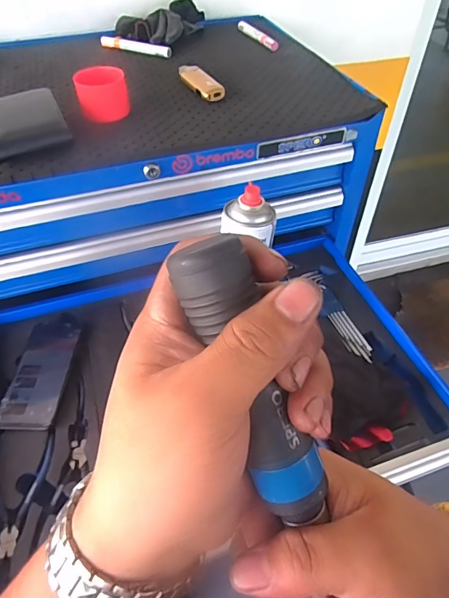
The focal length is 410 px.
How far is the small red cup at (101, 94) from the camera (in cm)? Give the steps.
Edge pixels: (76, 94), (129, 94)
Actual span across the view ≈ 7.1 cm
Span in the image = 129 − 76 = 53 px
Distance = focal length × actual span / span in the image = 410 × 7.1 / 53 = 54.9 cm
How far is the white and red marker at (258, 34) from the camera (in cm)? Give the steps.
Edge pixels: (238, 23), (277, 48)
Actual span across the view ≈ 8.7 cm
Span in the image = √((277 − 238)² + (48 − 23)²) = 46 px
Distance = focal length × actual span / span in the image = 410 × 8.7 / 46 = 77.5 cm
